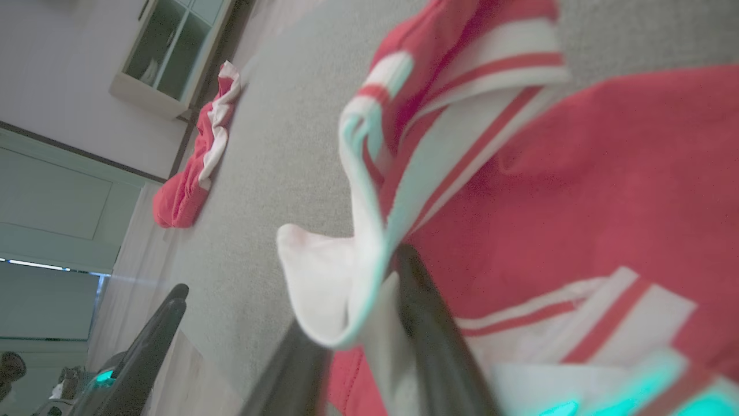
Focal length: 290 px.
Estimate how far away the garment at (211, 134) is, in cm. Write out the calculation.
True size ~ 25.1 cm
Edges: (165, 227), (239, 81)
Size in the image = sqrt((239 - 165)**2 + (227 - 81)**2) = 164 px
Depth = focal length * true size / size in the image = 290 * 25.1 / 164 = 44.4 cm
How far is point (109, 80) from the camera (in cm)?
162.1
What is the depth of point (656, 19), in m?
0.105
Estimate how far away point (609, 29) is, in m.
0.116
